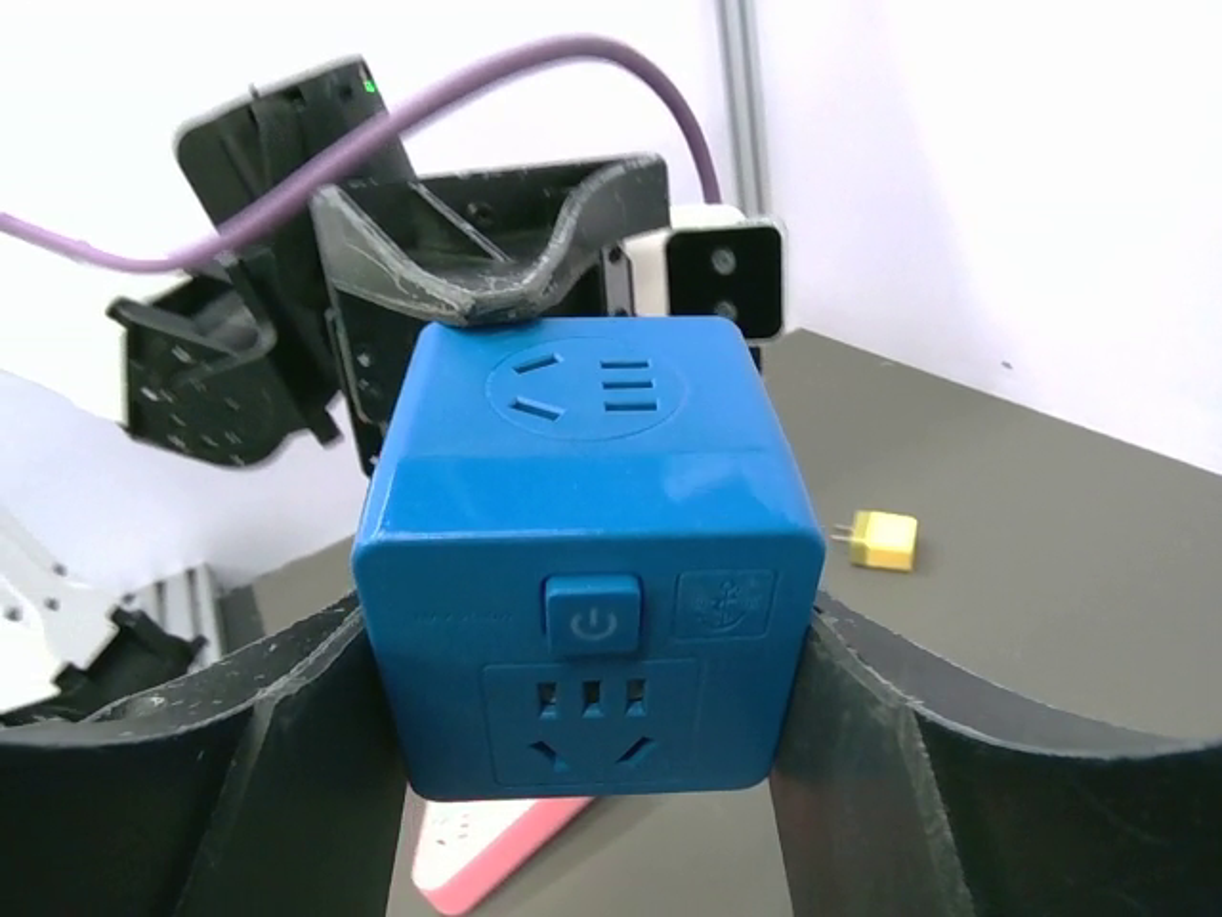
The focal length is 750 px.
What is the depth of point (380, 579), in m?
0.091
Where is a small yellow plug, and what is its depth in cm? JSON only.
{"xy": [881, 539], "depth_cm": 56.6}
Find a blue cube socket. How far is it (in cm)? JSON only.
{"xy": [587, 558], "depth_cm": 9.1}
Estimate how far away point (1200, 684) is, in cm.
44.2
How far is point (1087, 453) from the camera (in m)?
0.642
